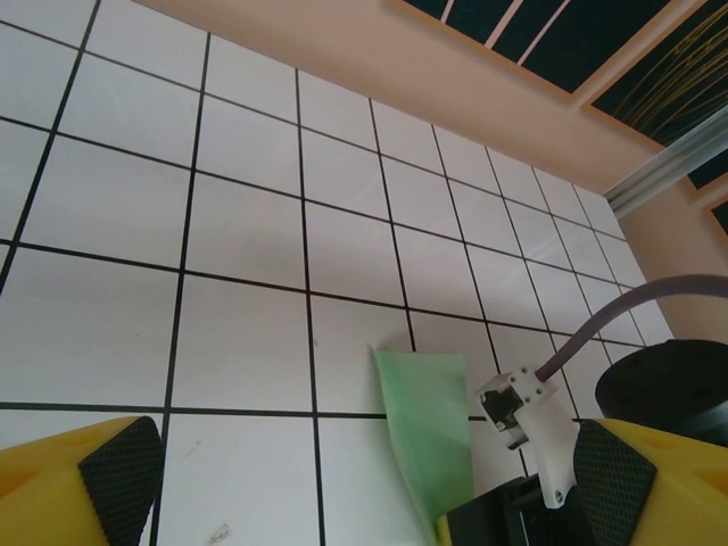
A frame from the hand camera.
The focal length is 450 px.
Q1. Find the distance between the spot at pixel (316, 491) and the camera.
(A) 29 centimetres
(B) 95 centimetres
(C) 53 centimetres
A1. (A)

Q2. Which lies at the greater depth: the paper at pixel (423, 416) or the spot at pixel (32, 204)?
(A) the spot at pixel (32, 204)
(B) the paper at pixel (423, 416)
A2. (B)

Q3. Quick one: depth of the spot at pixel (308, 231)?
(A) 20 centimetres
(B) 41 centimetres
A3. (B)

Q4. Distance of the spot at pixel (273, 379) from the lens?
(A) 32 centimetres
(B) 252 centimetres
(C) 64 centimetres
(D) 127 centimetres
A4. (A)

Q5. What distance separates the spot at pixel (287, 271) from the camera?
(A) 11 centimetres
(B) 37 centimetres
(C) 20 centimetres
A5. (B)

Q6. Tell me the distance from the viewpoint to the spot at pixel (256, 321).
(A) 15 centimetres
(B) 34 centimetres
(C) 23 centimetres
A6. (B)

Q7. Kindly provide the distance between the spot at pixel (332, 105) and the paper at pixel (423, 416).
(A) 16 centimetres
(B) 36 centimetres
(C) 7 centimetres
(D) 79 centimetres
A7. (B)

